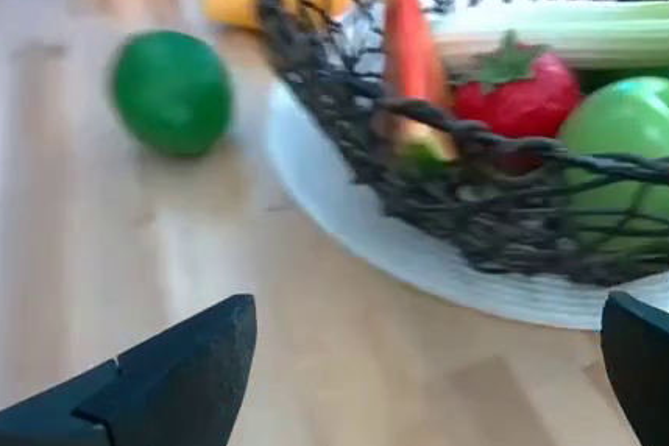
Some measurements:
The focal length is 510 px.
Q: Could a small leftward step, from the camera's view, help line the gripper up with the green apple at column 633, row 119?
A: no
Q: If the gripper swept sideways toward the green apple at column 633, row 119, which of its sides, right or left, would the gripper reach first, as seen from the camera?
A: left
